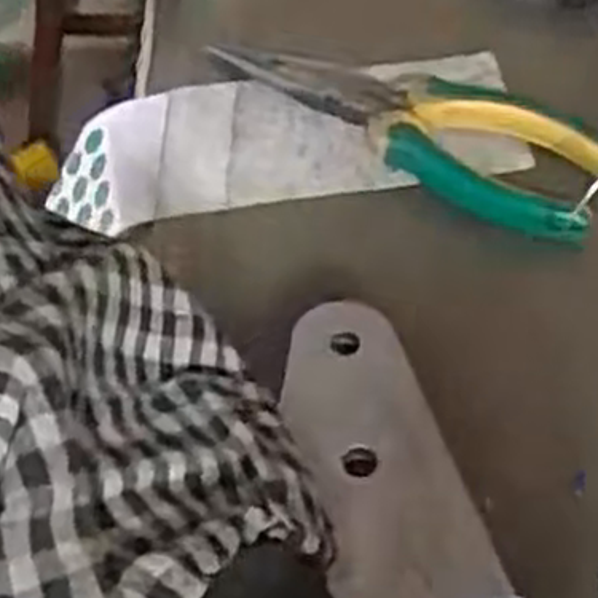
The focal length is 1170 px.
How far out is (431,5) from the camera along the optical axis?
1.630ft

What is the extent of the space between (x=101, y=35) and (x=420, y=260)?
3.959 feet

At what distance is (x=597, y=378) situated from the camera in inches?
13.99

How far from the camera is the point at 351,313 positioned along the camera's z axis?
330mm

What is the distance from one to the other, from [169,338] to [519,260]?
15.7 centimetres

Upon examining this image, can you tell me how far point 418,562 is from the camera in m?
0.29

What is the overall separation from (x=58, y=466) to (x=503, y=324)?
19.7 centimetres

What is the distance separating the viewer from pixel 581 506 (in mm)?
328

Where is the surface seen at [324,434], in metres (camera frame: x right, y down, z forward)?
(0.007, 0.036, 0.310)

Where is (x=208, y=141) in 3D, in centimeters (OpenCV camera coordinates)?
(-3.2, -5.7, 43.0)

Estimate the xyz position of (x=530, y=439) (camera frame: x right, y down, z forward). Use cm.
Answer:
(6.8, 4.1, 34.1)

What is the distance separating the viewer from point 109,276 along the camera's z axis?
0.25m

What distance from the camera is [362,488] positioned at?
0.984ft

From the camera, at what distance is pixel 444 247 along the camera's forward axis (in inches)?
15.57

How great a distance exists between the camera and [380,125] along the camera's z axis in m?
0.41

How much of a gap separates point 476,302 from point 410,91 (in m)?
0.08

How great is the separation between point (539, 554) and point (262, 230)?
145 mm

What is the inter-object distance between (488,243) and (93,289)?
0.18 meters
